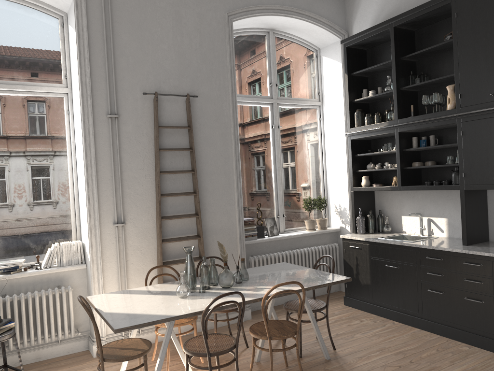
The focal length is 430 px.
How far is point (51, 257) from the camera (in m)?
4.54
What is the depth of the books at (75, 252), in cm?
473.5
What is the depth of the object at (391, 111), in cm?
525.7
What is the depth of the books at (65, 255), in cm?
466.2
